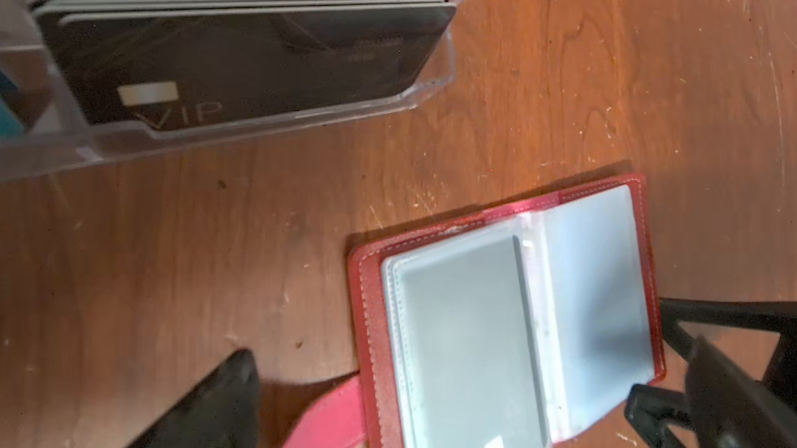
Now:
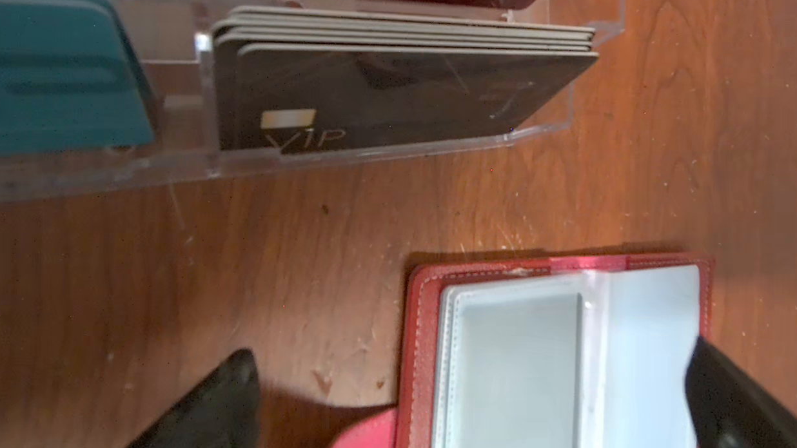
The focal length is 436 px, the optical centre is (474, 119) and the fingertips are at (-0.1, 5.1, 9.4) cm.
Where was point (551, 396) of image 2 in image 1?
[502, 330]
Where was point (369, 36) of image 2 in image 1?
[198, 1]
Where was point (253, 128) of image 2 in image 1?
[114, 105]
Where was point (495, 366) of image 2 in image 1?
[443, 316]
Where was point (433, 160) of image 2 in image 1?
[332, 128]
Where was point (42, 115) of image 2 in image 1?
out of view
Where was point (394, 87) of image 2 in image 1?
[254, 53]
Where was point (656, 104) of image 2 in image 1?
[564, 58]
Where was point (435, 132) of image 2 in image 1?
[321, 98]
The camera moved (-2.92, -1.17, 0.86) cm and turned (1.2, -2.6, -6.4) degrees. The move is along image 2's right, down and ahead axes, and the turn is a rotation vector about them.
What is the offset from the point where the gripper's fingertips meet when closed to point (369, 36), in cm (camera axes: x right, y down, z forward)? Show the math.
In image 1: (198, 1)
Lens distortion: small
With the camera's turn undone = (198, 1) rotated by (-1.2, 2.6, 6.4) degrees = (240, -14)
Disparity in x = 240 - 369 = -129 px
Pixels from centre = 240 - 474 = -234 px
Depth = (focal length · move right - pixels from centre · move ahead) / disparity = (436 · (-2.92) - (-234) · 0.86) / (-129) = (-1273.12 - (-201.24)) / (-129) = -1071.88 / (-129) = 8.3 cm
Right of the camera = (x - centre x) · depth / focal length = (369 - 474) · 8.3 / 436 = -2.0 cm
Down from the camera = (y - centre y) · depth / focal length = (36 - 119) · 8.3 / 436 = -1.6 cm
Offset = (right, down, depth) - fingertips = (-2.0, -1.6, 8.3) - (-0.1, 5.1, 9.4) = (-1.9, -6.7, -1.1) cm
Is that point where the fingertips would close? no
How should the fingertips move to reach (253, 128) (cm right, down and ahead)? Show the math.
In image 1: (114, 105)
Lens distortion: small
With the camera's turn undone = (114, 105) rotated by (-1.2, 2.6, 6.4) degrees = (150, 77)
Disparity in x = 150 - 253 = -103 px
Pixels from centre = 150 - 474 = -324 px
Depth = (focal length · move right - pixels from centre · move ahead) / disparity = (436 · (-2.92) - (-324) · 0.86) / (-103) = (-1273.12 - (-278.64)) / (-103) = -994.48 / (-103) = 9.7 cm
Right of the camera = (x - centre x) · depth / focal length = (253 - 474) · 9.7 / 436 = -4.9 cm
Down from the camera = (y - centre y) · depth / focal length = (128 - 119) · 9.7 / 436 = 0.2 cm
Offset = (right, down, depth) - fingertips = (-4.9, 0.2, 9.7) - (-0.1, 5.1, 9.4) = (-4.8, -4.9, 0.3) cm
Is that point where the fingertips would close? no
